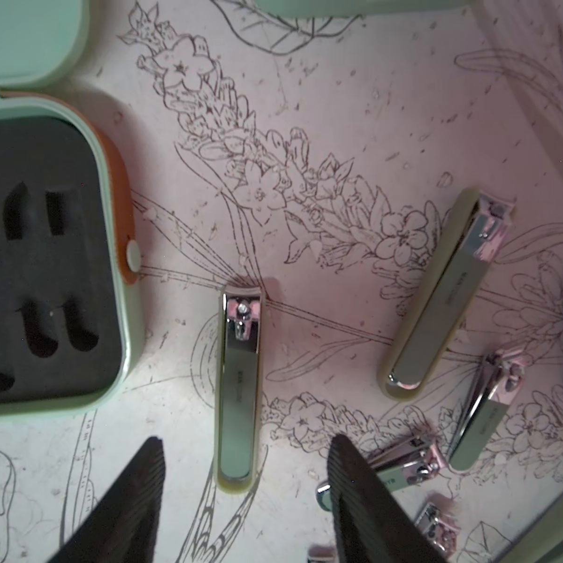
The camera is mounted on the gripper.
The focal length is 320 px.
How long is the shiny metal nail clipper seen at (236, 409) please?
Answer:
roughly 8.6 cm
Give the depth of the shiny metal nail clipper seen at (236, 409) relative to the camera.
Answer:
roughly 13.3 cm
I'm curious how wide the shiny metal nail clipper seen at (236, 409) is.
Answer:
roughly 1.8 cm
